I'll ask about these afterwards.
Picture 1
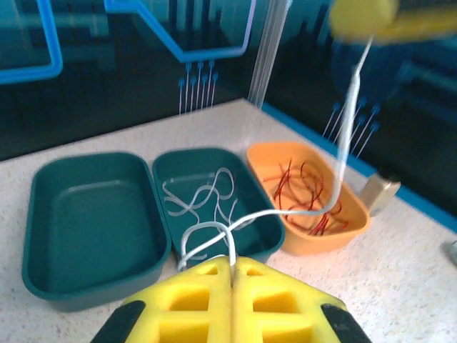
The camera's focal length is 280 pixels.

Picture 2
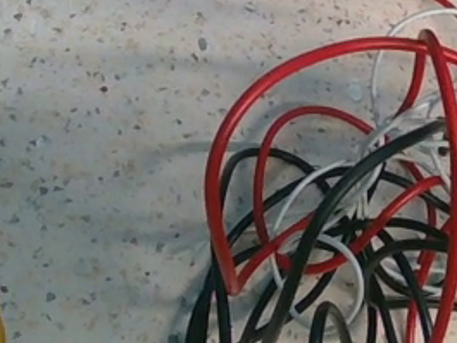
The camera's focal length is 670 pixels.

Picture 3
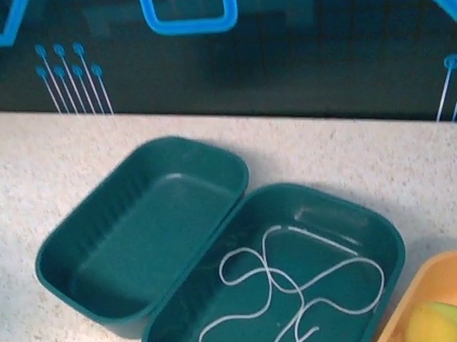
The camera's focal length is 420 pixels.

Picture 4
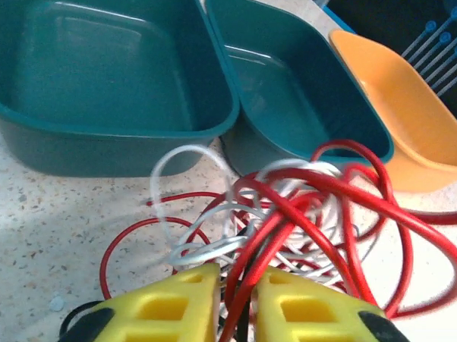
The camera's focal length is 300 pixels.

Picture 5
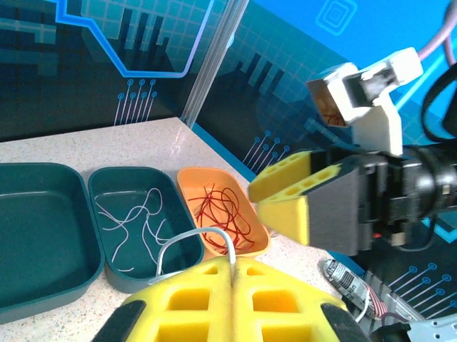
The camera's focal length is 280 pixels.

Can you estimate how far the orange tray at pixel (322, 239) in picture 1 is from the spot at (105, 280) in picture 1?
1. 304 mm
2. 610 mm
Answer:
1.
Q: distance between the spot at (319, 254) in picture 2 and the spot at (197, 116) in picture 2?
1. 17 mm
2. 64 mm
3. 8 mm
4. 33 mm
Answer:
2.
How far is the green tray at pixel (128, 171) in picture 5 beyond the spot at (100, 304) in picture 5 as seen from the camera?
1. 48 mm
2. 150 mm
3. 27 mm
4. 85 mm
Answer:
2.
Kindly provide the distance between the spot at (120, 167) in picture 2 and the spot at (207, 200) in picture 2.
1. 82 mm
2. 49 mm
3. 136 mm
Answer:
1.
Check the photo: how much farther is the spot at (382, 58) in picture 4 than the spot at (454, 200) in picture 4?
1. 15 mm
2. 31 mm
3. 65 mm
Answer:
3.
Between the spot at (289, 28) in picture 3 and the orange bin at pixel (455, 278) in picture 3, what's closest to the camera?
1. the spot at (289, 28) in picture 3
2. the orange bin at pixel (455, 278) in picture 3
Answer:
2.
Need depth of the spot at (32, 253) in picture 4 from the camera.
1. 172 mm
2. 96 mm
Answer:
1.
